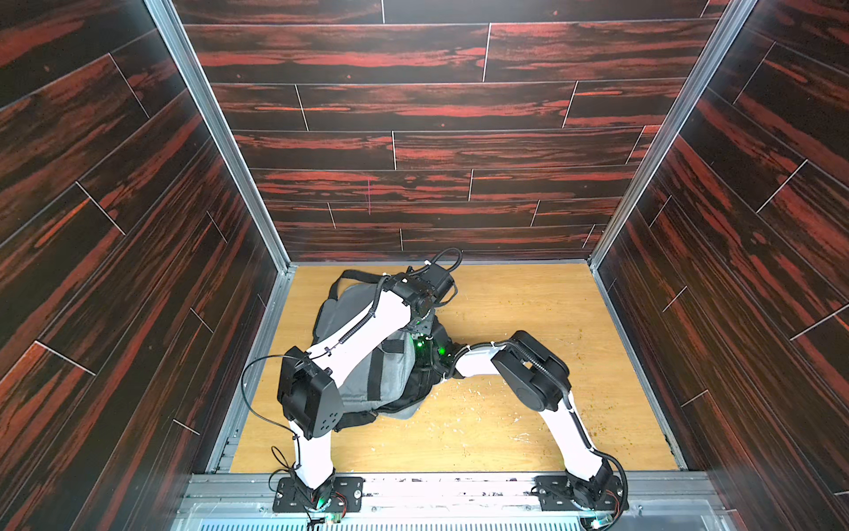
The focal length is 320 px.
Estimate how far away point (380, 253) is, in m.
1.219
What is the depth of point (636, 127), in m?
0.871
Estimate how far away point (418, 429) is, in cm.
85.3
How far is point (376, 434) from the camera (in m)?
0.848
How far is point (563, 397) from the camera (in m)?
0.601
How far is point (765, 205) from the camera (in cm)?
63.0
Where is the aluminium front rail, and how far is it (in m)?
(452, 502), 0.739 m
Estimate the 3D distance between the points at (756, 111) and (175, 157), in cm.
121.4
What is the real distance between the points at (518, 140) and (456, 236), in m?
0.367
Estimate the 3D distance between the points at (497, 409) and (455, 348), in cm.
21.9
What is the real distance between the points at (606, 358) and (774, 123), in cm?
64.6
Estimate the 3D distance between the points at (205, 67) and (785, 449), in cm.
145.9
